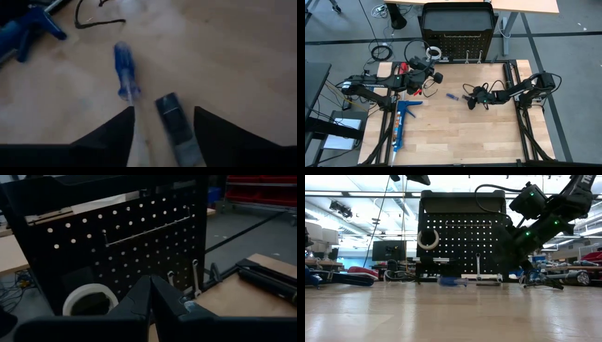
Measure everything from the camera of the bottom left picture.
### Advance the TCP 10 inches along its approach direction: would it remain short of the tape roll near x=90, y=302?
nope

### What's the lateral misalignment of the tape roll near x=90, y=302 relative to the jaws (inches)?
left 3.4 inches

